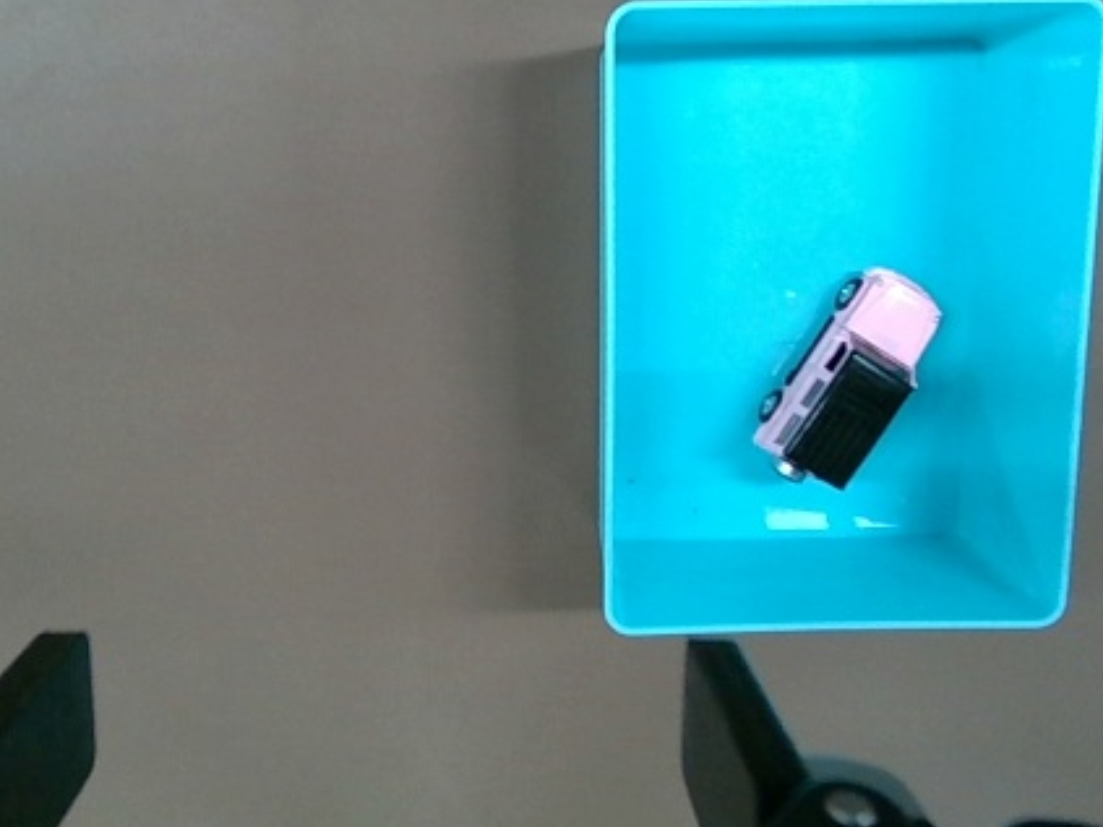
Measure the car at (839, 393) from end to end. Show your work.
Actual size ~ 12.2 cm
Edge pixels: (783, 475), (914, 284)
Size in the image = sqrt((914 - 783)**2 + (475 - 284)**2) = 232 px
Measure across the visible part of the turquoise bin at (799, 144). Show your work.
Actual size ~ 23.9 cm
Edge pixels: (604, 313), (1089, 317)
Size in the image = sqrt((1089 - 604)**2 + (317 - 313)**2) = 485 px
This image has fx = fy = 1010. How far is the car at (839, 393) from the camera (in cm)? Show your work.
Depth = focal length * actual size / size in the image = 1010 * 12.2 / 232 = 53.1 cm
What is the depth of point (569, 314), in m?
0.570
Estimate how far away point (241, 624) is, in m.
0.601
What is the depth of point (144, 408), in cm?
58.3
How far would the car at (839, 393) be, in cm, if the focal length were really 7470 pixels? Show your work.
Depth = focal length * actual size / size in the image = 7470 * 12.2 / 232 = 392.8 cm
